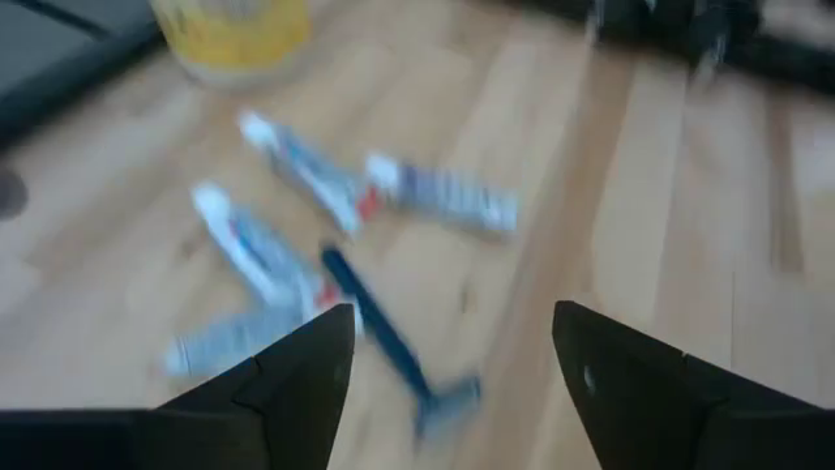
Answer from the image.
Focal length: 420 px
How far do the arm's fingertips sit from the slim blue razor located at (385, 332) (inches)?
about 4.7 inches
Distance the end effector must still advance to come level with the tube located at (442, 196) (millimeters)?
about 156 millimeters
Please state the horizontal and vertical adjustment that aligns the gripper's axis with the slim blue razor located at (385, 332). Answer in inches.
left: 1.1 inches and down: 2.6 inches
